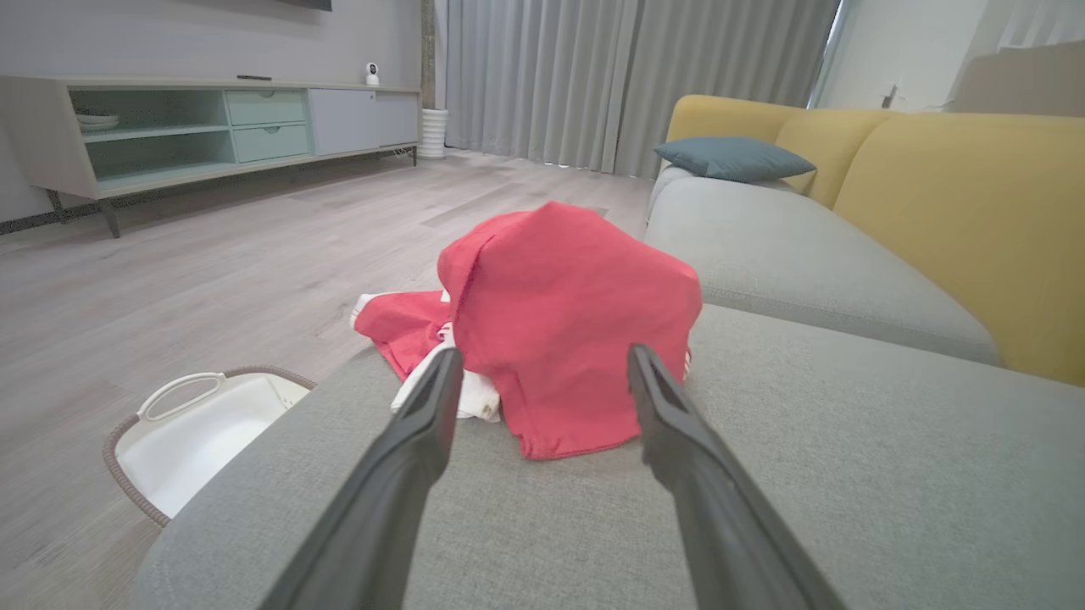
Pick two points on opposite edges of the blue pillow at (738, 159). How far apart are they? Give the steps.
Real size ≈ 54.0 cm
Edge pixels: (665, 159), (805, 159)
Size in pixels = 805 − 665 = 140 px
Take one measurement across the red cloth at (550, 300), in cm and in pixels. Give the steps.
Real size ≈ 13.0 cm
Edge pixels: (495, 386), (603, 220)
Size in pixels = √((603 − 495)² + (386 − 220)²) = 198 px
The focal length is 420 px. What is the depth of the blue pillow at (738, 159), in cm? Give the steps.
Depth = focal length × real size ÷ size in pixels = 420 × 54.0 ÷ 140 = 162.0 cm
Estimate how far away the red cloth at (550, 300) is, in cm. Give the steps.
Depth = focal length × real size ÷ size in pixels = 420 × 13.0 ÷ 198 = 27.6 cm
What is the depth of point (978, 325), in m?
0.638
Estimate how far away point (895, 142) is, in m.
1.139
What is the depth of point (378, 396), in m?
0.314
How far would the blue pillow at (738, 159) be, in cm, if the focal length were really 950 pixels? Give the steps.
Depth = focal length × real size ÷ size in pixels = 950 × 54.0 ÷ 140 = 366.4 cm
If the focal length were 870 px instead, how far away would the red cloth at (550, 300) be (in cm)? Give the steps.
Depth = focal length × real size ÷ size in pixels = 870 × 13.0 ÷ 198 = 57.1 cm
